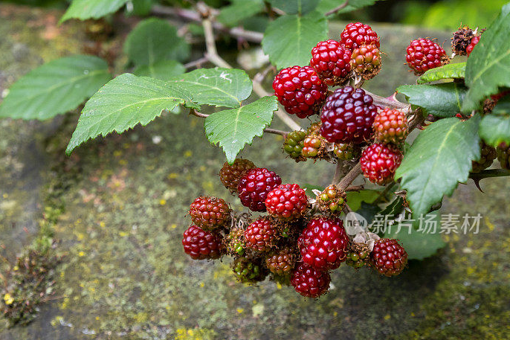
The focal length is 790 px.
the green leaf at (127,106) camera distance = 24.1 cm
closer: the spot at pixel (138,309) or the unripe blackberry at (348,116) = the unripe blackberry at (348,116)
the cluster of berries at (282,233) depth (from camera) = 23.5 cm
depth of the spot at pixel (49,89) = 33.0 cm
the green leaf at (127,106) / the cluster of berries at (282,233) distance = 6.1 cm
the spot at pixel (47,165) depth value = 34.5 cm
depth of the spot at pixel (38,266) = 30.4 cm
